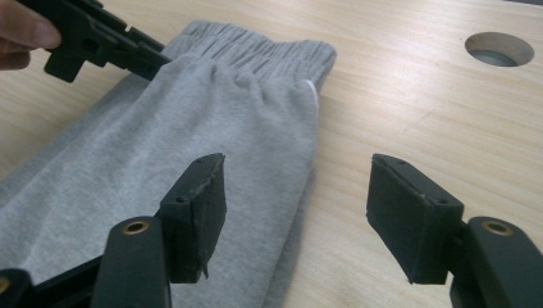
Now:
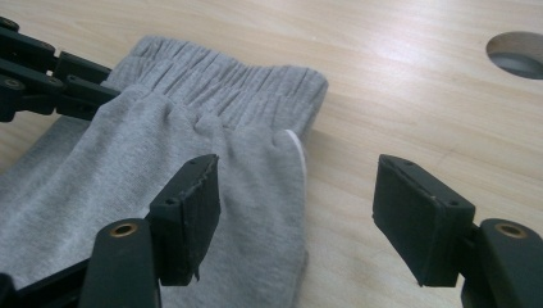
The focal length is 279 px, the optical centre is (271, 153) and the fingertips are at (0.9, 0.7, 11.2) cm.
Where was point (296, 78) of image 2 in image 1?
[313, 48]
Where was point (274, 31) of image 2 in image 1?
[294, 25]
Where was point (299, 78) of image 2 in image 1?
[315, 48]
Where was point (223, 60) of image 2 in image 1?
[257, 37]
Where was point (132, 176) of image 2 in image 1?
[188, 111]
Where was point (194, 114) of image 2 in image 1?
[234, 73]
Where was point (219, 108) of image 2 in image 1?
[254, 69]
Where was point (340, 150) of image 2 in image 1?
[342, 110]
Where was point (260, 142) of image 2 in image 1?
[285, 88]
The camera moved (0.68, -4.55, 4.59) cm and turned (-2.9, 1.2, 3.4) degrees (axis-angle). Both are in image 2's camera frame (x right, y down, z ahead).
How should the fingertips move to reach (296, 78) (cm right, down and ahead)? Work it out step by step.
Match in image 1: (313, 48)
Lens distortion: small
Without the rotation = (313, 48) rotated by (2.9, -1.2, -3.4) degrees = (301, 30)
Disparity in y = 30 - 78 = -48 px
Pixels from centre = 30 - 153 = -123 px
Depth = (focal length · move down - pixels from centre · move ahead) / disparity = (279 · (-4.55) - (-123) · 4.59) / (-48) = (-1269.45 - (-564.57)) / (-48) = -704.88 / (-48) = 14.7 cm
Right of the camera = (x - centre x) · depth / focal length = (296 - 271) · 14.7 / 279 = 1.3 cm
Down from the camera = (y - centre y) · depth / focal length = (78 - 153) · 14.7 / 279 = -4.0 cm
From the fingertips = (right, down, depth) - fingertips = (1.3, -4.0, 14.7) - (0.9, 0.7, 11.2) = (0.4, -4.7, 3.5) cm
Between the fingers? no
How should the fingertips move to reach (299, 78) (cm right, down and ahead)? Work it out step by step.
Match in image 1: (315, 48)
Lens distortion: small
Without the rotation = (315, 48) rotated by (2.9, -1.2, -3.4) degrees = (303, 30)
Disparity in y = 30 - 78 = -48 px
Pixels from centre = 30 - 153 = -123 px
Depth = (focal length · move down - pixels from centre · move ahead) / disparity = (279 · (-4.55) - (-123) · 4.59) / (-48) = (-1269.45 - (-564.57)) / (-48) = -704.88 / (-48) = 14.7 cm
Right of the camera = (x - centre x) · depth / focal length = (299 - 271) · 14.7 / 279 = 1.5 cm
Down from the camera = (y - centre y) · depth / focal length = (78 - 153) · 14.7 / 279 = -4.0 cm
From the fingertips = (right, down, depth) - fingertips = (1.5, -4.0, 14.7) - (0.9, 0.7, 11.2) = (0.6, -4.7, 3.5) cm
Between the fingers? no
